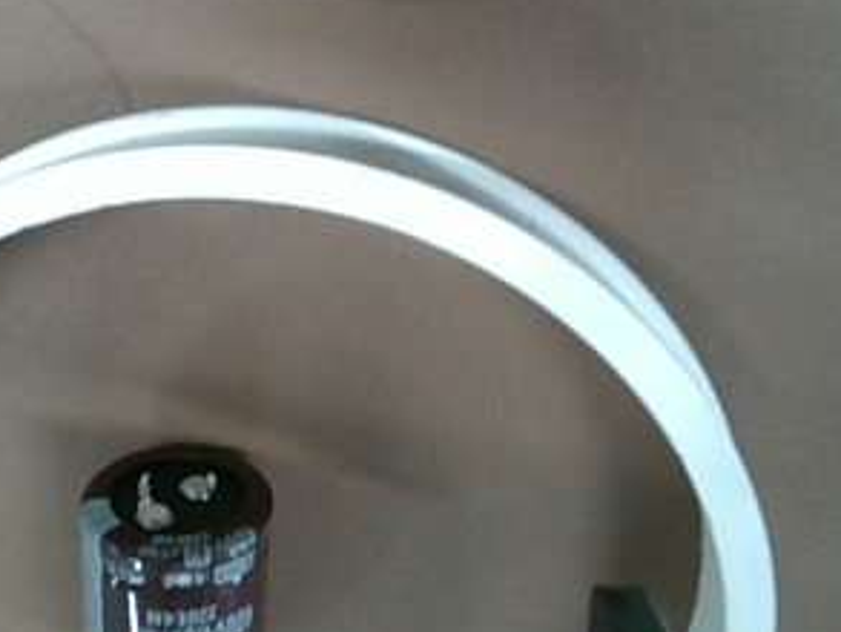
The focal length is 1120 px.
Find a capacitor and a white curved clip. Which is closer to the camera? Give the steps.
Capacitor: pixel (170, 515), depth ≈ 17.2 cm
White curved clip: pixel (285, 156), depth ≈ 14.5 cm
Compare the depths: 14.5 < 17.2
Closer: white curved clip
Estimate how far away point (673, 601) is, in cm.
19.1
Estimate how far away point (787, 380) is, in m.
0.173
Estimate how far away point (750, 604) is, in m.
0.160
